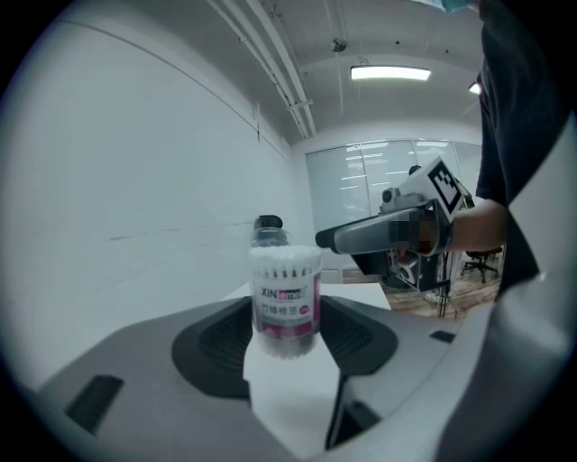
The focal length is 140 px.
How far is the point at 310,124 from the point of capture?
85.08 inches

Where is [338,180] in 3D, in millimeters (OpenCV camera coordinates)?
(996, -1009, 2508)

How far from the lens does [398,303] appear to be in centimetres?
117.8

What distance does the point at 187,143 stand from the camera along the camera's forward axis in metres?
0.608

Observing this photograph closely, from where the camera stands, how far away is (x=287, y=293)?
0.234 feet

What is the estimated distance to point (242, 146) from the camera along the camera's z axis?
1.133m

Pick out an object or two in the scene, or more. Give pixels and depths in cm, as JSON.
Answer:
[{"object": "cotton swab container", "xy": [285, 299], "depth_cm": 7.1}]

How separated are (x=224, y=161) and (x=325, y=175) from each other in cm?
217.4

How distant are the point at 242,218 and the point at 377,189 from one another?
2478 millimetres

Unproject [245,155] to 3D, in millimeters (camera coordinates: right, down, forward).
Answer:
(-406, -718, 1168)

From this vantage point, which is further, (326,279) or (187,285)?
(326,279)

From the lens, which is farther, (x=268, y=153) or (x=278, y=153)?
(x=278, y=153)

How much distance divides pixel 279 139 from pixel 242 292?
8.120 feet

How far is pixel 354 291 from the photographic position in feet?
1.460

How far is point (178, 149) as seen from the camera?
0.553 metres

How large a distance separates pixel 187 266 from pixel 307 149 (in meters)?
2.949

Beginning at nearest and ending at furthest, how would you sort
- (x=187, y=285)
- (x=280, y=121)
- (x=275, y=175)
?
(x=187, y=285) < (x=275, y=175) < (x=280, y=121)

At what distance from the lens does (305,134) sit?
248.5cm
